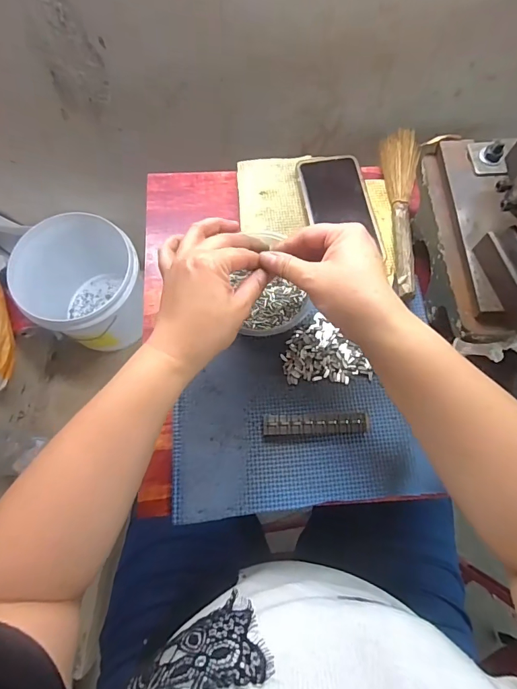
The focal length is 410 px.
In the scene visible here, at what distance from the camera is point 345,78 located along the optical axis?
570mm

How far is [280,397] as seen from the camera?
0.417 metres

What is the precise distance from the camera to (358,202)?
0.485 meters

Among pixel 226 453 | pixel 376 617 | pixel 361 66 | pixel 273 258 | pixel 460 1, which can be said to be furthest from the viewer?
pixel 361 66

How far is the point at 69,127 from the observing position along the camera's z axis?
70.6 cm

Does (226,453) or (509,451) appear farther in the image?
(226,453)

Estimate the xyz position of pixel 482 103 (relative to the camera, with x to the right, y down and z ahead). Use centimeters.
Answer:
(31.7, -34.1, 58.4)

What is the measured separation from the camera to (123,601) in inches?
20.36

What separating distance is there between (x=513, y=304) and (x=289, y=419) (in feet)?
0.742

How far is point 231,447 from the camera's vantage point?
1.312 ft

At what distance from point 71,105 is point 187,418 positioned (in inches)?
22.62

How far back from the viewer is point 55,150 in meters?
0.772

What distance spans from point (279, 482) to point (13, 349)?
2.523ft

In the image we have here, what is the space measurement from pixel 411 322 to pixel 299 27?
17.63 inches

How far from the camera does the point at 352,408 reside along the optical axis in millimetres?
414

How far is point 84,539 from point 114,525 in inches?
1.04

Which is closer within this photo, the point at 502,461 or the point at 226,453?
the point at 502,461

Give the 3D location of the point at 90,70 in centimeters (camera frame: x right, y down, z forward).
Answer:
(-24.6, -40.2, 60.4)

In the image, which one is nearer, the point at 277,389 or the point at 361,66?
the point at 277,389

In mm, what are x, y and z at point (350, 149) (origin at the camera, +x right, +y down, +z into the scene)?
(149, -315, 666)

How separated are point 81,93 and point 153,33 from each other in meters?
0.166

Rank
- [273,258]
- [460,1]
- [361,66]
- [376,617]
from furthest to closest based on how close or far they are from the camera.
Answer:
[361,66] → [460,1] → [273,258] → [376,617]

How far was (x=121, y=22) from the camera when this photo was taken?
53.9 centimetres
